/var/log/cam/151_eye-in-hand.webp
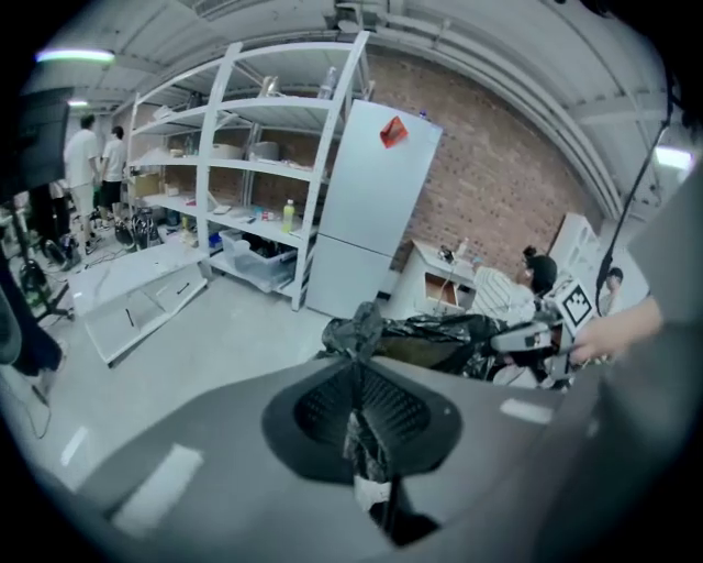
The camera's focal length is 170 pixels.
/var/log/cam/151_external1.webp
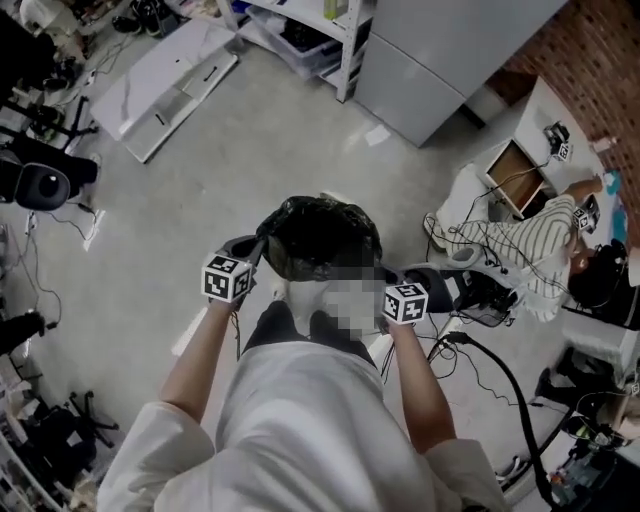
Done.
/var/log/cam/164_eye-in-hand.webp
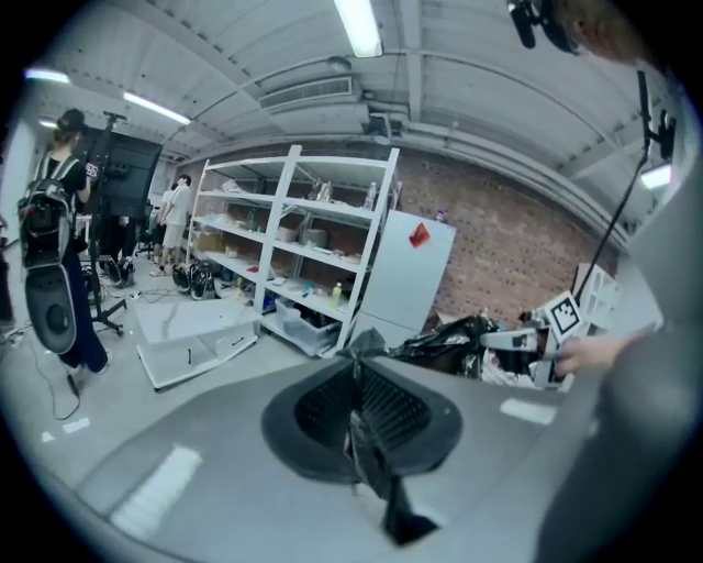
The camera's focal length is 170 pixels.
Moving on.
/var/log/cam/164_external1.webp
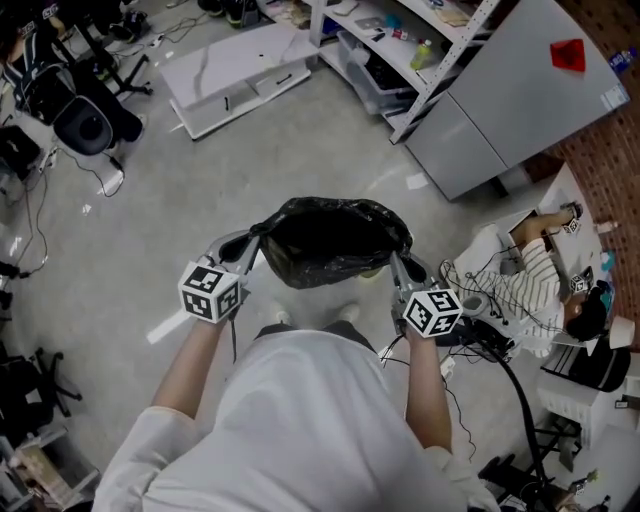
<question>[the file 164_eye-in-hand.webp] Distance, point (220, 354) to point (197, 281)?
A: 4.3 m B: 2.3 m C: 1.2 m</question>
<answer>C: 1.2 m</answer>
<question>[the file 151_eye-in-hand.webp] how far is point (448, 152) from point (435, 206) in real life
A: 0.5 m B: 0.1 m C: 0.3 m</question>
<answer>A: 0.5 m</answer>
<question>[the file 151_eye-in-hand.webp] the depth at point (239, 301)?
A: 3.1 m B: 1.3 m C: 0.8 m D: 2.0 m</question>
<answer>B: 1.3 m</answer>
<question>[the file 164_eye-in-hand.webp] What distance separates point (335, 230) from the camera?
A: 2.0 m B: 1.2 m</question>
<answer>A: 2.0 m</answer>
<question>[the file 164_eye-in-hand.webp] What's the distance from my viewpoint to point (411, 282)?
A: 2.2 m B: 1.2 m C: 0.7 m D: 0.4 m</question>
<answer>B: 1.2 m</answer>
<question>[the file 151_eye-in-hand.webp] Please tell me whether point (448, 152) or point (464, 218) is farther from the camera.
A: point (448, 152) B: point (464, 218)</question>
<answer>B: point (464, 218)</answer>
